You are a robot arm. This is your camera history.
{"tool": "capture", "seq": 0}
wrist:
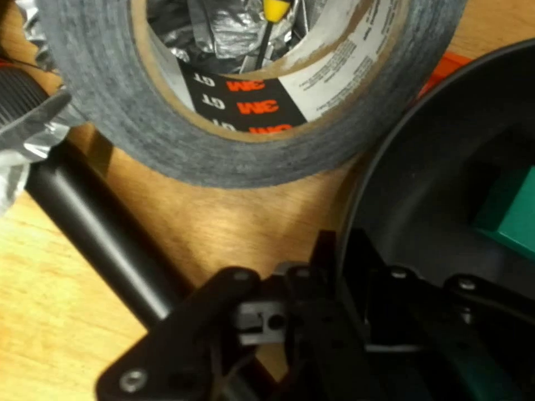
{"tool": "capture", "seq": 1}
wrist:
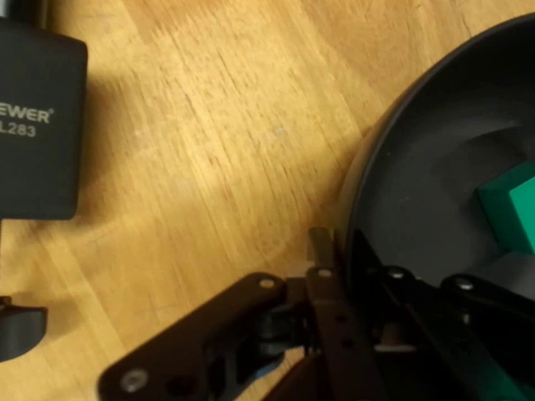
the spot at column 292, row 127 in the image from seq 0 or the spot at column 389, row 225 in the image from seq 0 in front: spot at column 292, row 127 in the image from seq 0
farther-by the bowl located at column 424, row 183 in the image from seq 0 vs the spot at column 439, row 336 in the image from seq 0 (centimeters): 10.0
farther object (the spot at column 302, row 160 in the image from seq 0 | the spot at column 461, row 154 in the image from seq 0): spot at column 461, row 154 in the image from seq 0
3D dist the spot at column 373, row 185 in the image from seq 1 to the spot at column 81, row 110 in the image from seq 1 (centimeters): 12.5
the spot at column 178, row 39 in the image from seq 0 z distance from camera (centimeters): 17.0
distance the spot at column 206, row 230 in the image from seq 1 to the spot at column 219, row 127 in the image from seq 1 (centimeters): 5.1
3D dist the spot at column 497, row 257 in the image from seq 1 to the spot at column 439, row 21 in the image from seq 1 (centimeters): 12.3
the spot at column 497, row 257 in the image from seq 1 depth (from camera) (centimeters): 20.2
